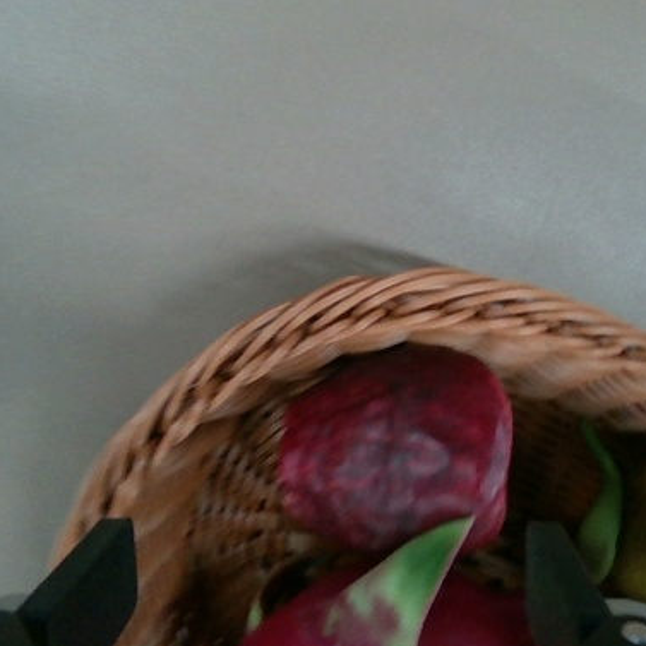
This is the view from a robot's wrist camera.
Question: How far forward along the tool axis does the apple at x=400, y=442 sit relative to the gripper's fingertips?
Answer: about 1.6 inches

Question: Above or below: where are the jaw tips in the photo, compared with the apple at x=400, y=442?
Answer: below

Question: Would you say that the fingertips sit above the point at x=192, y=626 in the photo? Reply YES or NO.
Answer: YES

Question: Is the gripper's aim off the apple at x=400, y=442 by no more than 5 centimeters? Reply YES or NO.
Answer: YES

